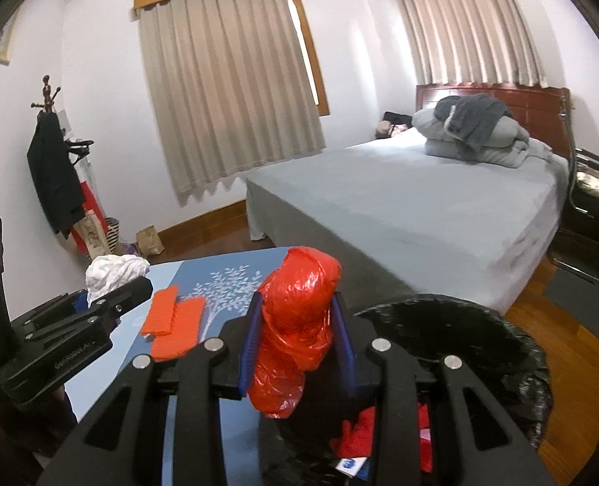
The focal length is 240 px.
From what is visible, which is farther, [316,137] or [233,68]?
[316,137]

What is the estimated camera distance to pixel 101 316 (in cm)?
9.7

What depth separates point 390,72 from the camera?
2.31 metres

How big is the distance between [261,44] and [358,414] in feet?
8.48

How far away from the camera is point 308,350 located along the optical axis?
102mm

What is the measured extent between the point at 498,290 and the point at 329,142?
2.35m

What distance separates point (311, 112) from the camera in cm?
216.5

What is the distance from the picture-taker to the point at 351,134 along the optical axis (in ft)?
8.35

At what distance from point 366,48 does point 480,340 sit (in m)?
3.21

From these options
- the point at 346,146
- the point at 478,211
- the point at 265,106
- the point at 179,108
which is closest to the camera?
the point at 478,211

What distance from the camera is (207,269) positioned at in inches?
21.88

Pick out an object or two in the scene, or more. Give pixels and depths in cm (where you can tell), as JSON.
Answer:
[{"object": "scrunched red plastic bag", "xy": [297, 330], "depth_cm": 10.3}, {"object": "black-lined trash bin", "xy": [476, 337], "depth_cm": 25.5}, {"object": "coat rack", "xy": [47, 98]}]

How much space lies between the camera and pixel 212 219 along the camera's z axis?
222.8 cm

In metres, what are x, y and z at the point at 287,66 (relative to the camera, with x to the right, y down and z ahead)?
(-0.110, -1.709, 1.890)

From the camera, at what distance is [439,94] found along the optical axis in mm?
1856

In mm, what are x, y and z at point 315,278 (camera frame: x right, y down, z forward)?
(7, 16, 107)

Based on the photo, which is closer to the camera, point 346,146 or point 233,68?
point 233,68

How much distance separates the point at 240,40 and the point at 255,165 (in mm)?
1280
